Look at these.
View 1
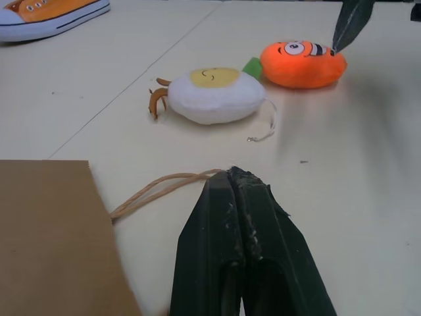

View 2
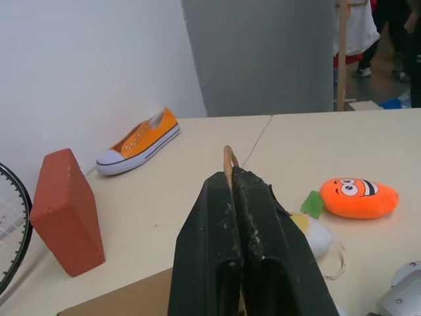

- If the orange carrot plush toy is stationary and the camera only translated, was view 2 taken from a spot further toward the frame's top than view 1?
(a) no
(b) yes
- b
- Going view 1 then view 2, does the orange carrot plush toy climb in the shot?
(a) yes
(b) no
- b
